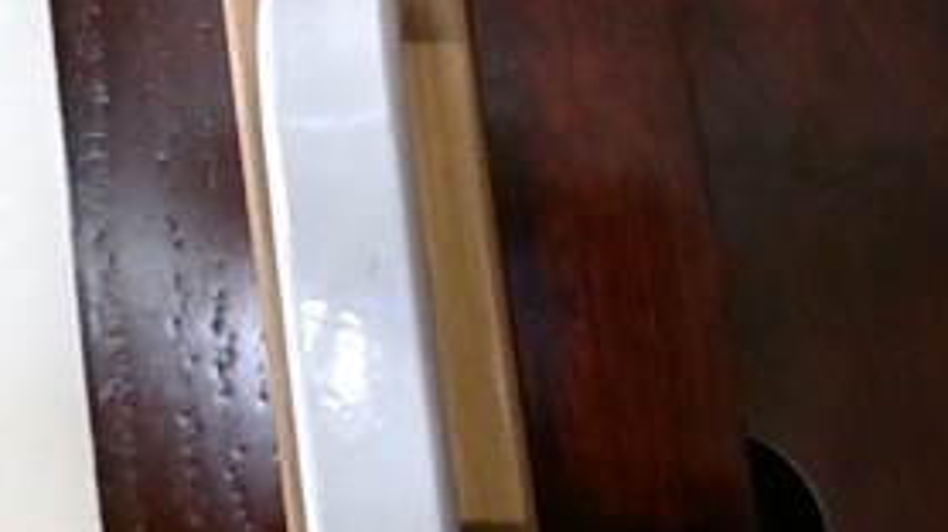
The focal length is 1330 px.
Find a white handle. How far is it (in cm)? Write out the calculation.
Location: (373, 417)
Endpoints: (299, 442), (441, 424)
Size in the image = √((441 − 299)² + (442 − 424)²) = 143 px
True size ≈ 1.3 cm
Depth = focal length × true size / size in the image = 1330 × 1.3 / 143 = 12.1 cm
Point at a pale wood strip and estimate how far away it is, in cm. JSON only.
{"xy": [465, 291], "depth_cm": 14.4}
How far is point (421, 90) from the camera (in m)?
0.15
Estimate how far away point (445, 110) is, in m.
0.15
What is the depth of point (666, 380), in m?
0.16
